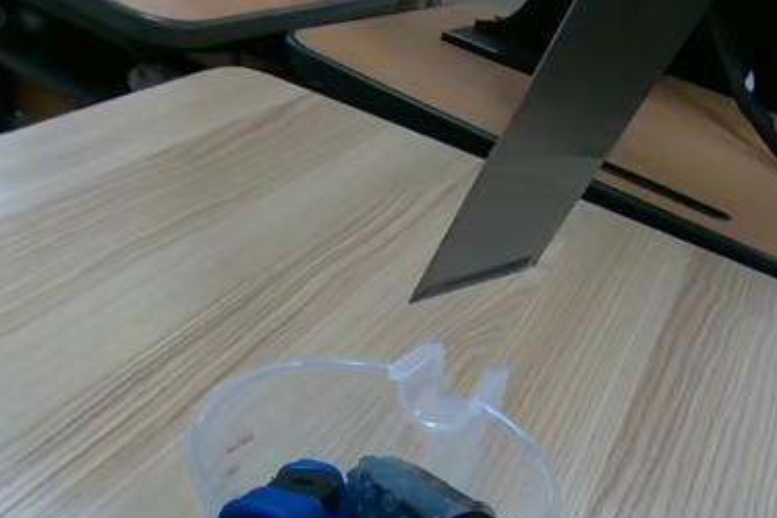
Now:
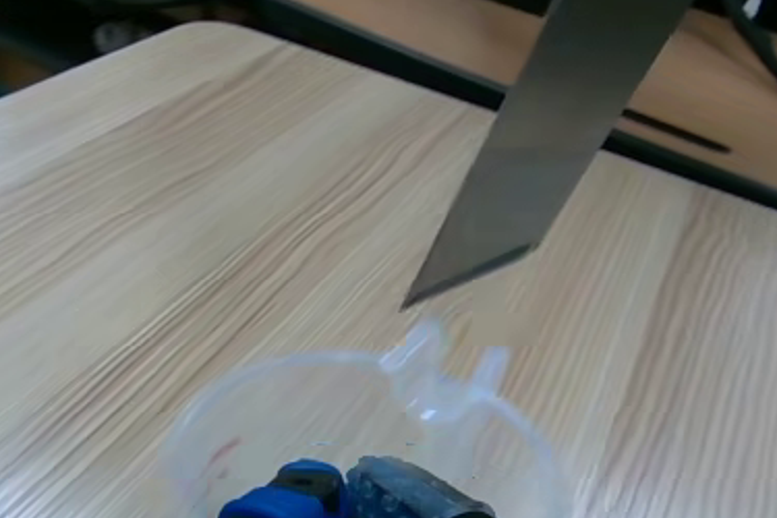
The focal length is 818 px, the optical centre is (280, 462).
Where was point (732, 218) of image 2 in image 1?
[729, 279]
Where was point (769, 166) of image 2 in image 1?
[767, 234]
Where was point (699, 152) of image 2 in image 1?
[700, 217]
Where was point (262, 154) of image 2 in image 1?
[283, 190]
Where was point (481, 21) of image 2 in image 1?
[498, 84]
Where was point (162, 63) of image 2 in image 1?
[192, 101]
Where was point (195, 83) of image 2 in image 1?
[223, 122]
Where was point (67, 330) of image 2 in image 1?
[89, 337]
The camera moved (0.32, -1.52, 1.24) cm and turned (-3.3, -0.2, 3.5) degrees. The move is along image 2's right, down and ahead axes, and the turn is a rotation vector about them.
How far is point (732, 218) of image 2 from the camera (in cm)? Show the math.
Same point in image 1: (729, 279)
Lens distortion: small
Without the rotation = (729, 279) rotated by (3.3, 0.2, -3.5) degrees = (726, 201)
Disparity in y = 201 - 218 = -17 px
Pixels from centre = 201 - 462 = -261 px
Depth = (focal length * move down - pixels from centre * move ahead) / disparity = (818 * (-1.52) - (-261) * 1.24) / (-17) = (-1243.36 - (-323.64)) / (-17) = -919.72 / (-17) = 54.1 cm
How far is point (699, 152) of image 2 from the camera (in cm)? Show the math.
Same point in image 1: (700, 217)
Lens distortion: small
Without the rotation = (700, 217) rotated by (3.3, 0.2, -3.5) degrees = (695, 138)
Disparity in y = 138 - 152 = -14 px
Pixels from centre = 138 - 462 = -324 px
Depth = (focal length * move down - pixels from centre * move ahead) / disparity = (818 * (-1.52) - (-324) * 1.24) / (-14) = (-1243.36 - (-401.76)) / (-14) = -841.6 / (-14) = 60.1 cm
